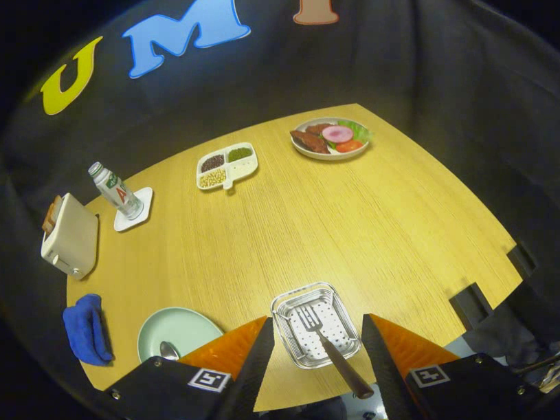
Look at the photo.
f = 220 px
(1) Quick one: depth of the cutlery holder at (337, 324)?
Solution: 25.8 cm
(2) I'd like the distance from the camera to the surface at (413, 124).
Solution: 64.7 cm
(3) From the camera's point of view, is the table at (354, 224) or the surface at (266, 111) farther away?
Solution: the surface at (266, 111)
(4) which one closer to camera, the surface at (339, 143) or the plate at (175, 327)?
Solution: the plate at (175, 327)
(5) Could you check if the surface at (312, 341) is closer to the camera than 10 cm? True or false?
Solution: false
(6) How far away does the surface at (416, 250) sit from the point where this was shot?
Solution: 31.2 cm
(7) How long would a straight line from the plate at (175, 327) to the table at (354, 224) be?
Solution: 38.1 cm
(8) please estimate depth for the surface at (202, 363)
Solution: 7.6 cm
